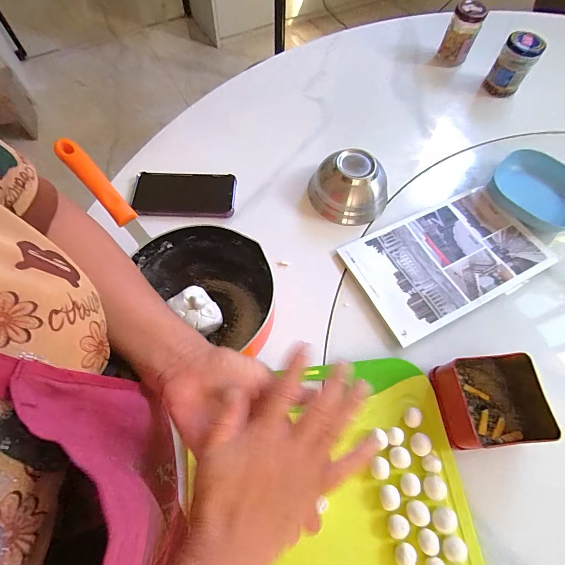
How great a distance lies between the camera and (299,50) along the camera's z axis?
0.715m

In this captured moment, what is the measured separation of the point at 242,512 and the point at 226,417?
58 millimetres

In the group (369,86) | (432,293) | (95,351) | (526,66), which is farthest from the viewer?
(369,86)

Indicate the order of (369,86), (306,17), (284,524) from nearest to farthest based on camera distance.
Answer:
(284,524)
(369,86)
(306,17)

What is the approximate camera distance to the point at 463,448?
38.6 centimetres

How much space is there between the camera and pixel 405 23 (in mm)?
798

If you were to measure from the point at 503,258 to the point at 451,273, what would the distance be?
8.5 cm

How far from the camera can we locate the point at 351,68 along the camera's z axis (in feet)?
2.374

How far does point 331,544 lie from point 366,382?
16.9 centimetres

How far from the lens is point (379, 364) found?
42.8 cm

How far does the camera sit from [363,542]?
0.350 meters

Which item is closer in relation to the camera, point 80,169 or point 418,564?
point 418,564

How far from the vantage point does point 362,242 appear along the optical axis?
50.7 centimetres

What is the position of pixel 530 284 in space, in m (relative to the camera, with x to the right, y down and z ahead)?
(0.353, 0.003, 0.485)

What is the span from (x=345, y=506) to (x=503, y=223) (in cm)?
46.8

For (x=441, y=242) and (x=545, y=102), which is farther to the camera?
(x=545, y=102)

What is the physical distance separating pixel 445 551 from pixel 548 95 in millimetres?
923

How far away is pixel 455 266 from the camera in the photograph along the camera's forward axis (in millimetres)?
499

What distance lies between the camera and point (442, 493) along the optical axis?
0.358m

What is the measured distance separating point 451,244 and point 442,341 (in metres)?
0.159

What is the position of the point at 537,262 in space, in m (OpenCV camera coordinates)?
(0.375, -0.030, 0.502)

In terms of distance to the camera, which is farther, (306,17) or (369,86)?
(306,17)

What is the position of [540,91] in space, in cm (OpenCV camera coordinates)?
(57.6, -42.6, 76.2)
